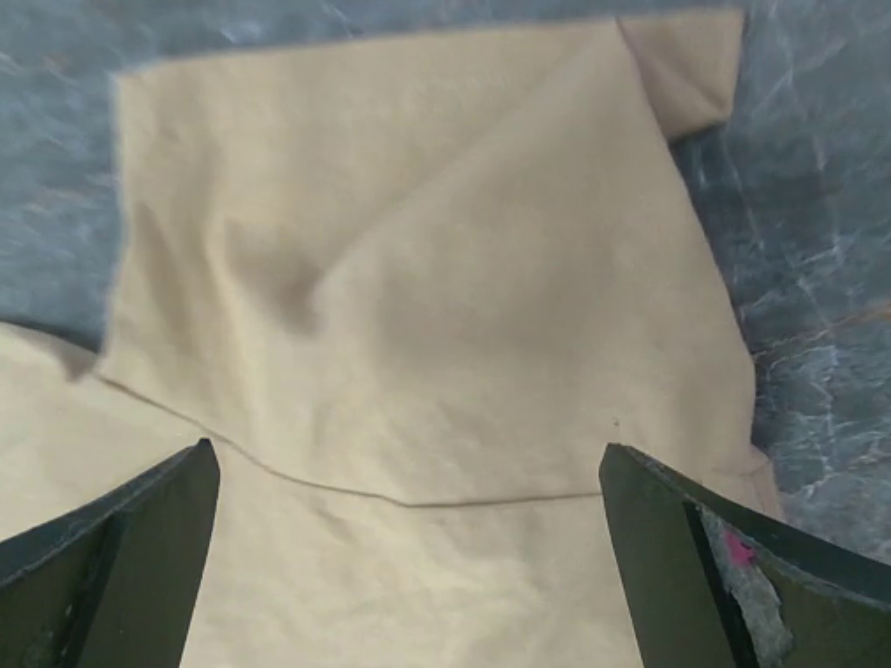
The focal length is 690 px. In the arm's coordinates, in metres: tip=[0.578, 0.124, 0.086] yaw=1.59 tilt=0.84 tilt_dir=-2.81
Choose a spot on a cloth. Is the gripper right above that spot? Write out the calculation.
Cloth: at (418, 275)
Going straight down, the gripper lands at: (475, 421)
Error right in the image ≈ -0.016 m
Error up in the image ≈ 0.043 m
Image right, in the arm's axes = (cos(yaw), sin(yaw)) = (cos(1.59), sin(1.59)) = (-0.019, 1.000)
Image up, in the arm's axes = (-sin(yaw), cos(yaw)) = (-1.000, -0.019)
Move = error right · image right + error up · image up = -0.016 · (-0.019, 1.000) + 0.043 · (-1.000, -0.019) = (-0.043, -0.017) m
New position = tip + move = (0.578, 0.124) + (-0.043, -0.017) = (0.535, 0.107) m
Length of the move = √((-0.043)² + (-0.017)²) = 0.046 m
Lined up (within 0.02 m)? 0.046 ≥ 0.02, so no
